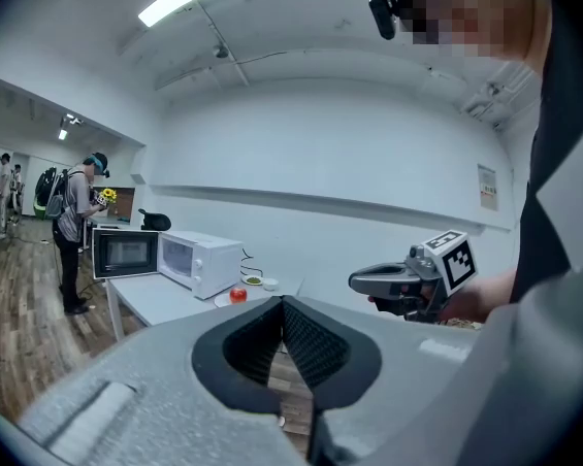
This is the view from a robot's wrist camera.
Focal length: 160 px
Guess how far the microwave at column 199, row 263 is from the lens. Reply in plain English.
I'd estimate 2.0 feet.

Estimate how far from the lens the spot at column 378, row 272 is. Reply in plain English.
0.8 feet from the camera.

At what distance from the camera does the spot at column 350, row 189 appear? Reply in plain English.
Its depth is about 4.8 feet.

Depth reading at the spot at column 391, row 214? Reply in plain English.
Approximately 4.9 feet.

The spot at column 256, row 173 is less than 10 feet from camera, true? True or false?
true

